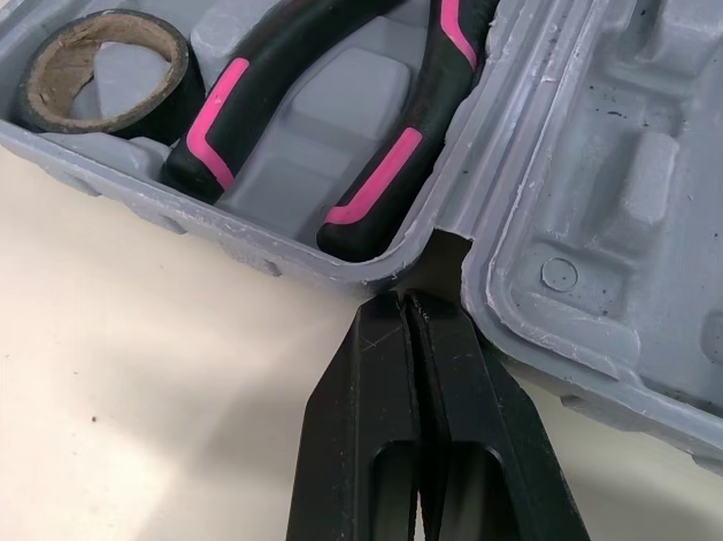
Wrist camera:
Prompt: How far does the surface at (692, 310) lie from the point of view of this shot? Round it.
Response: About 4 in.

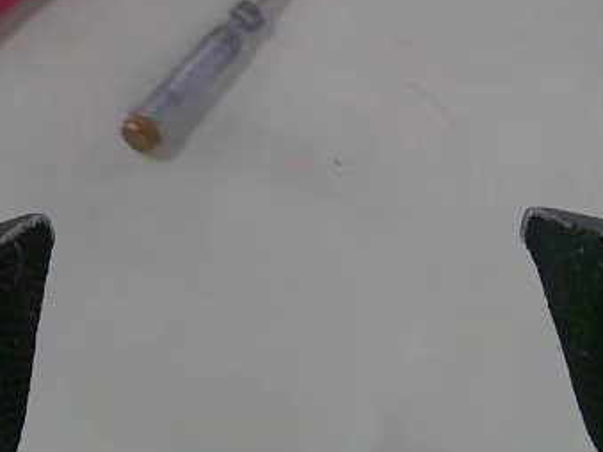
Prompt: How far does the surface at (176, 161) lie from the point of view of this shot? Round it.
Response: About 9 in.

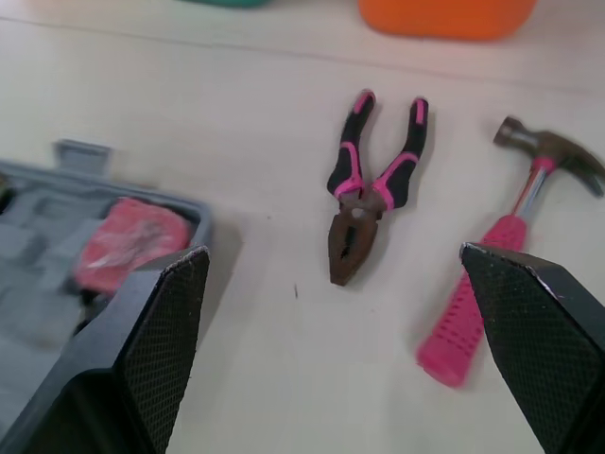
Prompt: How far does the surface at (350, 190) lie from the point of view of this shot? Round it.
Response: About 9 in.

